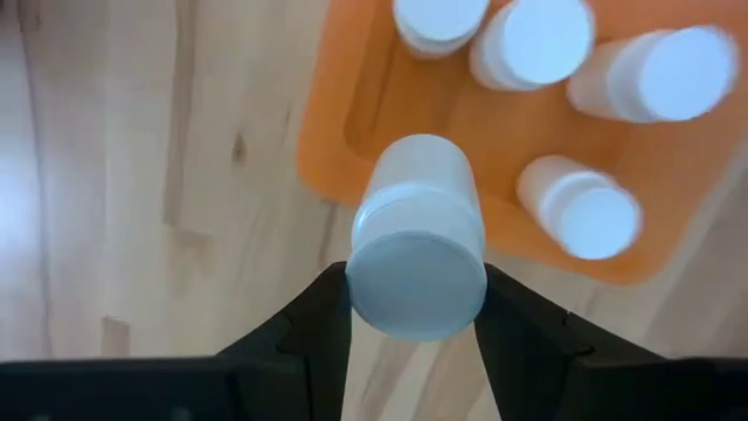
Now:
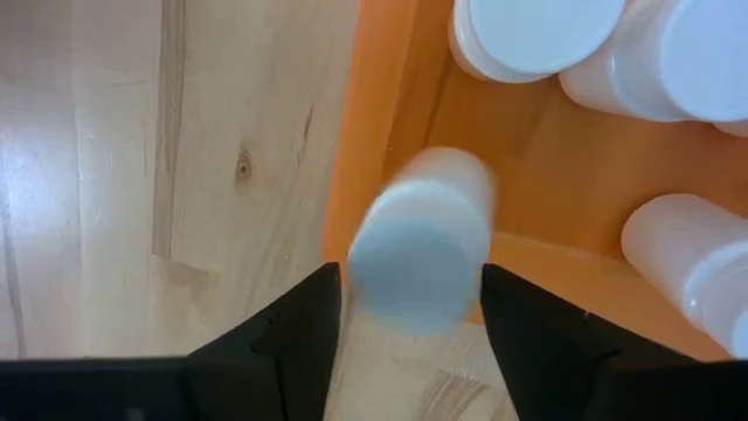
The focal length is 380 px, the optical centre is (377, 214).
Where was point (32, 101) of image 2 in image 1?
[69, 101]
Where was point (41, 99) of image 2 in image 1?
[76, 100]
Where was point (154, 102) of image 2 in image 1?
[168, 100]
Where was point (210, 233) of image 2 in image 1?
[212, 203]
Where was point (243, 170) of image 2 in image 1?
[239, 152]
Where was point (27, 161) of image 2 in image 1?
[62, 150]
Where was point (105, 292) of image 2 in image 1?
[123, 259]
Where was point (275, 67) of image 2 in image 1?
[262, 71]
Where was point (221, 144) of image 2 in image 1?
[221, 131]
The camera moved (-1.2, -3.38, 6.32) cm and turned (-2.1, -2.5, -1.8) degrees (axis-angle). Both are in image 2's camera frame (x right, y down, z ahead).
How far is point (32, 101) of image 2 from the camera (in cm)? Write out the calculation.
Same point in image 1: (69, 101)
Lens distortion: small
Corrected for the turn = (69, 101) rotated by (2.1, 2.5, 1.8) degrees = (96, 81)
Shift in x = 96 - 32 = 64 px
Pixels from centre = 96 - 377 = -281 px
Depth = (focal length × move right - pixels from centre × move ahead) / shift = (380 × (-1.2) - (-281) × 6.32) / 64 = (-456 - (-1775.92)) / 64 = 1319.92 / 64 = 20.6 cm
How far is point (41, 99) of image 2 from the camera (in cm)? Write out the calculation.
Same point in image 1: (76, 100)
Lens distortion: small
Corrected for the turn = (76, 100) rotated by (2.1, 2.5, 1.8) degrees = (103, 80)
Shift in x = 103 - 41 = 62 px
Pixels from centre = 103 - 377 = -274 px
Depth = (focal length × move right - pixels from centre × move ahead) / shift = (380 × (-1.2) - (-274) × 6.32) / 62 = (-456 - (-1731.68)) / 62 = 1275.68 / 62 = 20.6 cm
